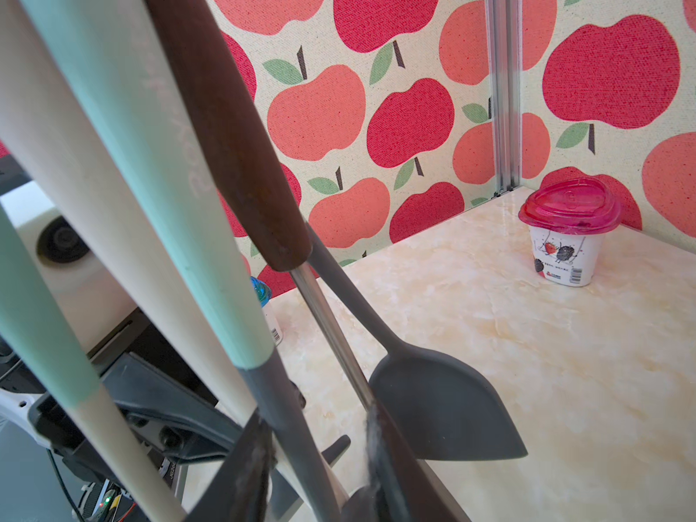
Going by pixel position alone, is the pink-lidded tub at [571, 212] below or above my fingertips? In the camera image, the pink-lidded tub at [571, 212] is above the fingertips.
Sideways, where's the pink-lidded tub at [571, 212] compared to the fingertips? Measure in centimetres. The side-to-side move that centers the gripper on the pink-lidded tub is 29.9 cm to the right.
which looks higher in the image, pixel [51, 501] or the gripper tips The gripper tips are higher in the image.
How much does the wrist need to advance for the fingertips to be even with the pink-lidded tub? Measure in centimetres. Looking down the gripper's axis, the fingertips are behind the pink-lidded tub by 27.0 cm.
